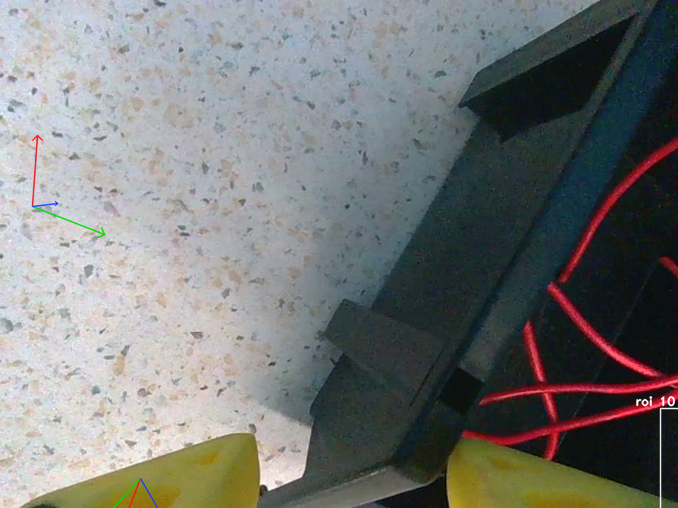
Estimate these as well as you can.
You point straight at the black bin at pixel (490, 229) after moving 32 millimetres to the right and 35 millimetres up.
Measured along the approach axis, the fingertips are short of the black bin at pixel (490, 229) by 38 millimetres.
